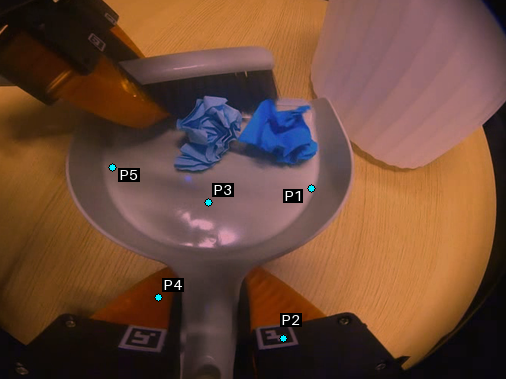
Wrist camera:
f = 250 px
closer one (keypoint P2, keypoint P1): keypoint P2
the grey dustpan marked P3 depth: 16.4 cm
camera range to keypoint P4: 10.0 cm
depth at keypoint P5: 15.4 cm
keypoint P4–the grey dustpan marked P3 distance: 8.1 cm
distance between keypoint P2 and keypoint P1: 12.0 cm
